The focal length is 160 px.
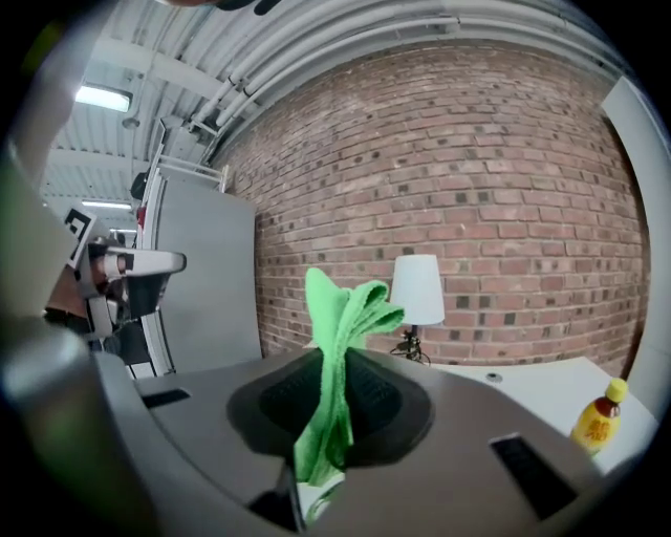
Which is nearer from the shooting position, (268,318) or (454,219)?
(454,219)

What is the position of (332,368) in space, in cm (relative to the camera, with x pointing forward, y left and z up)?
(9.8, 0.3, -6.8)

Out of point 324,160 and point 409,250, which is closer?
point 409,250

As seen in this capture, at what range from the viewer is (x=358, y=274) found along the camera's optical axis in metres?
0.625

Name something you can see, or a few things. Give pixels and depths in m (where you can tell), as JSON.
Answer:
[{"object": "cloth", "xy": [342, 363], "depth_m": 0.098}, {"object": "bottle", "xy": [597, 419]}]

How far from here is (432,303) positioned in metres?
0.357

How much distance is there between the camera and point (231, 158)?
1228mm

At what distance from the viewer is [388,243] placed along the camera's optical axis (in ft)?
1.857

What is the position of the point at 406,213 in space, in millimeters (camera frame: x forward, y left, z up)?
(532, -248, 200)

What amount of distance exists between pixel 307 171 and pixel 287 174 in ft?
0.506

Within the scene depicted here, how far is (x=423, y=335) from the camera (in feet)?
1.669

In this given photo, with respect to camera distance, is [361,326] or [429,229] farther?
[429,229]

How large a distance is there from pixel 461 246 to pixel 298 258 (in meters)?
0.692

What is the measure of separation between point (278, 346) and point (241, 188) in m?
1.204

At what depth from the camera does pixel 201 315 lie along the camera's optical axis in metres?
0.581

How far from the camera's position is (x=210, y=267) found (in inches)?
24.71

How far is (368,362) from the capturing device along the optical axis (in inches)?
3.36

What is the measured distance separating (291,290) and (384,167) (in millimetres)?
712
